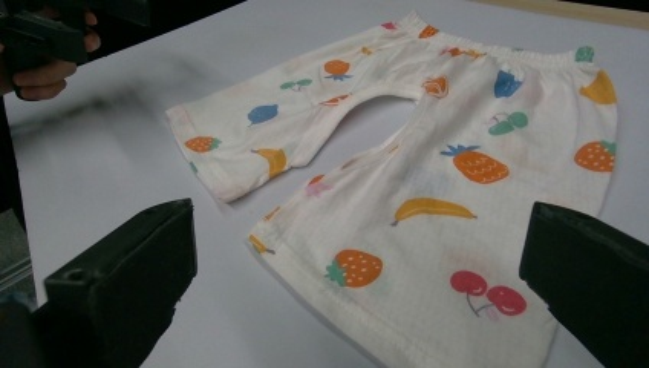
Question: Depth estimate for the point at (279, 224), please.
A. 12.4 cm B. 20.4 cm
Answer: B.

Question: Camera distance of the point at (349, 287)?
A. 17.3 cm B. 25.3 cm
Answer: A.

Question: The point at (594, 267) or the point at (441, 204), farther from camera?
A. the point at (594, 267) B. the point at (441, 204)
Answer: B.

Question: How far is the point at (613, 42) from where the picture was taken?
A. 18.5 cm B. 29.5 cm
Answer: B.

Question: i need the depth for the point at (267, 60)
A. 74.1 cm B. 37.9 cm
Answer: B.

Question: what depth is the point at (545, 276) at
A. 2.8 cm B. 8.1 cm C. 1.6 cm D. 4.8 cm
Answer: B.

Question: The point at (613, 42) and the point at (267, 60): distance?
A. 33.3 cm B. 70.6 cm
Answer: A.

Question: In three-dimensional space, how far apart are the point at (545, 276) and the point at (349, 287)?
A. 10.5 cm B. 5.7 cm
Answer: A.

